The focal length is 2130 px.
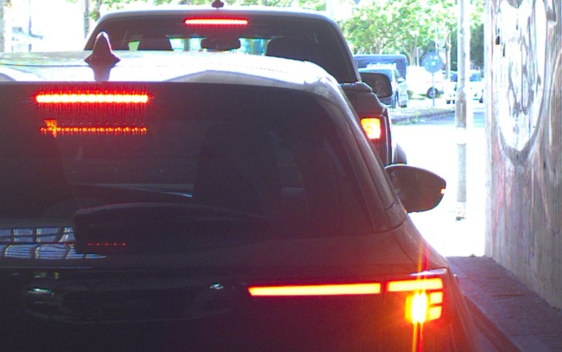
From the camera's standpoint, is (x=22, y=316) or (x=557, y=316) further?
(x=557, y=316)

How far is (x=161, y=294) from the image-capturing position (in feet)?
14.3

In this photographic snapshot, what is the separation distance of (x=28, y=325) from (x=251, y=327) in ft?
1.53

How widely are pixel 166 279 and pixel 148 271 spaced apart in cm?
4

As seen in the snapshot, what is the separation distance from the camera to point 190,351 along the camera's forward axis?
4.32 metres

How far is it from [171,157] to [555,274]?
28.7 ft

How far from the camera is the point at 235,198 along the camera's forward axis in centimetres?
481

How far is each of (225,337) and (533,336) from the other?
7304 millimetres

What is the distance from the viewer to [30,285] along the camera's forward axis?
4295mm

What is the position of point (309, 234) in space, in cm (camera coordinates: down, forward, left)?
(13, 471, -6)

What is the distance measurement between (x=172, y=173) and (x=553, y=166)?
8756 millimetres

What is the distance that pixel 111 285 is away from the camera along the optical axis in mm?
4363

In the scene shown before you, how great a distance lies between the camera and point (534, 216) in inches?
562

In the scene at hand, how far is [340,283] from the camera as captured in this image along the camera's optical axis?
4393mm

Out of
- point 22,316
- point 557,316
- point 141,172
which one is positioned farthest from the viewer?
point 557,316

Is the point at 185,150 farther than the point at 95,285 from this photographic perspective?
Yes

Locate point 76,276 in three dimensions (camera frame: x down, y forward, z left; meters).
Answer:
(0.21, 4.42, 0.42)

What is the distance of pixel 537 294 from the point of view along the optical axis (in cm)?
1340

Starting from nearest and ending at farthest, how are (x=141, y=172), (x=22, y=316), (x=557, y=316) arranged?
(x=22, y=316)
(x=141, y=172)
(x=557, y=316)

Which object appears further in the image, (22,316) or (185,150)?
(185,150)

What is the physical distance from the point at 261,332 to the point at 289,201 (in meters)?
0.41

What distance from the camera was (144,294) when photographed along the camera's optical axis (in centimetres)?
436

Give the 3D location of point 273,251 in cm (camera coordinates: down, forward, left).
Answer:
(16, 448, 2)
